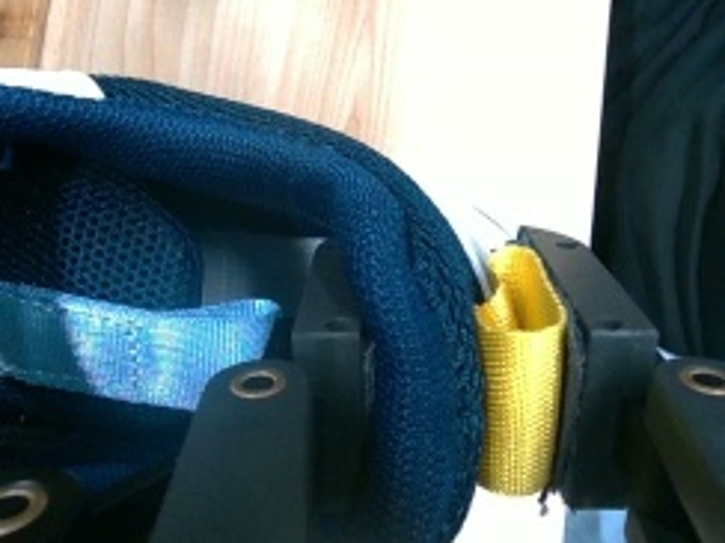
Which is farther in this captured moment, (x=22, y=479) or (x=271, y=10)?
(x=271, y=10)

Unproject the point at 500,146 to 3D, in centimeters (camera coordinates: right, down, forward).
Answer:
(6.9, -6.1, 31.7)

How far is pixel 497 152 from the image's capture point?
0.317 metres

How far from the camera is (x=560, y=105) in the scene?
318mm

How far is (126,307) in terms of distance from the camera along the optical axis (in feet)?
0.347

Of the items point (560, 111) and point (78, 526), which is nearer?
point (78, 526)

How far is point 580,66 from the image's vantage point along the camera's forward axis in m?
0.320

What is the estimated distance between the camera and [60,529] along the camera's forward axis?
5.9cm

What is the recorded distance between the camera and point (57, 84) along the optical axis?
0.097 meters

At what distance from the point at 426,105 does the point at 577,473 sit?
260 mm

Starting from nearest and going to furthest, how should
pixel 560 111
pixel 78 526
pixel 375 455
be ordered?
pixel 78 526 → pixel 375 455 → pixel 560 111

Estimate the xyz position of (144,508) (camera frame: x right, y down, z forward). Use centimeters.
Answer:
(-2.3, 2.5, 6.8)

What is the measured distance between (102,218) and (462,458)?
0.067 meters

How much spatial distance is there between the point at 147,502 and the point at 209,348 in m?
0.037

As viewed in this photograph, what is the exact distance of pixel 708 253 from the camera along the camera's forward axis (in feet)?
1.051

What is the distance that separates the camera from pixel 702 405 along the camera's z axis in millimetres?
69

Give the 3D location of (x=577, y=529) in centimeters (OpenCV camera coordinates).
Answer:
(13.7, 16.4, 39.3)

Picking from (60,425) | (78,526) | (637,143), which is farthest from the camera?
(637,143)

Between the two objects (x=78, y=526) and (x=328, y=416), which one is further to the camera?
(x=328, y=416)

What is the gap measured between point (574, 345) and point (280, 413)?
1.56 inches

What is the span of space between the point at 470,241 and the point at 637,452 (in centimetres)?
4.0

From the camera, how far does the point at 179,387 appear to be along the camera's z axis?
0.104m

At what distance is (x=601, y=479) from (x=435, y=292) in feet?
0.114
